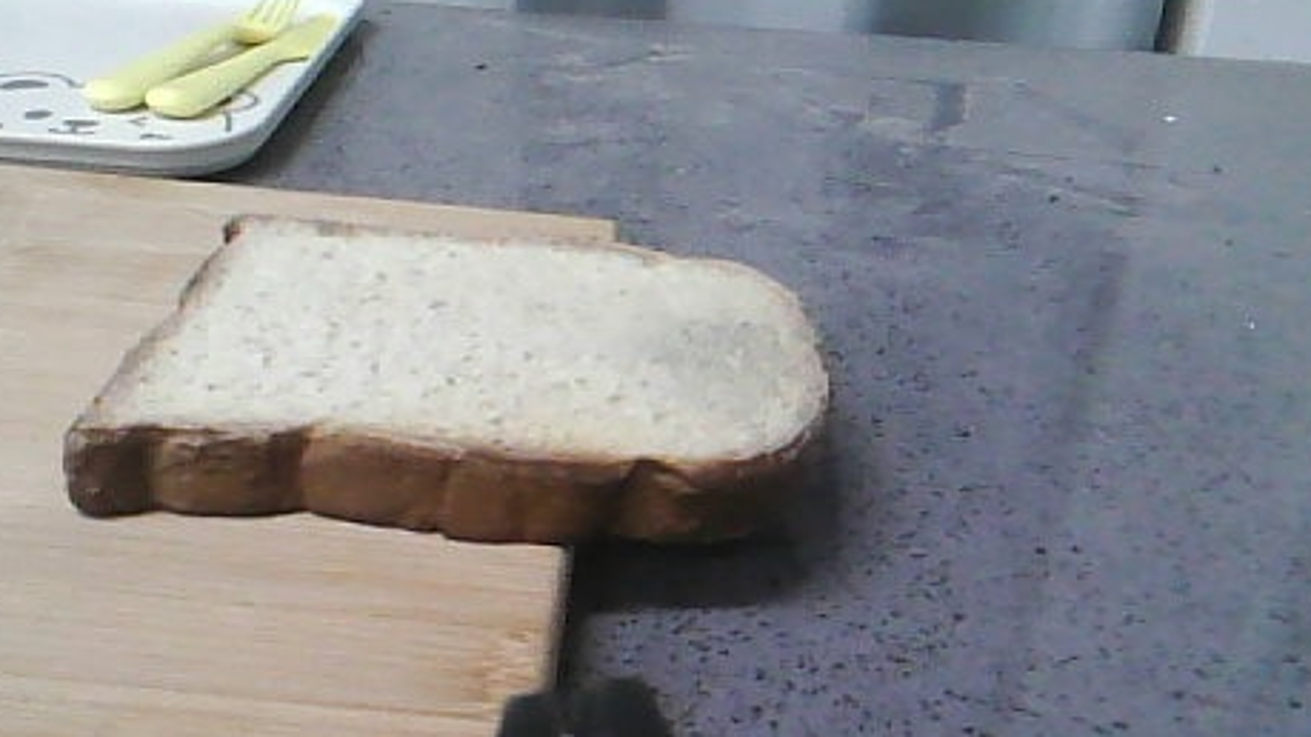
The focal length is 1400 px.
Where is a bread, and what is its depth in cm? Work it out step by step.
Pixel: (475, 375)
Edge pixels: (120, 362), (827, 409)
Size in pixels = √((827 − 120)² + (409 − 362)²) = 709 px
Physical size ≈ 13.6 cm
Distance = focal length × physical size / size in pixels = 1400 × 13.6 / 709 = 26.9 cm
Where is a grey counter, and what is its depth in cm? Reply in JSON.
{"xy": [1089, 475], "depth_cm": 31.8}
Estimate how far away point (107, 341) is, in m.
0.32
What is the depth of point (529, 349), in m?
0.29
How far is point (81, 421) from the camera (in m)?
0.25
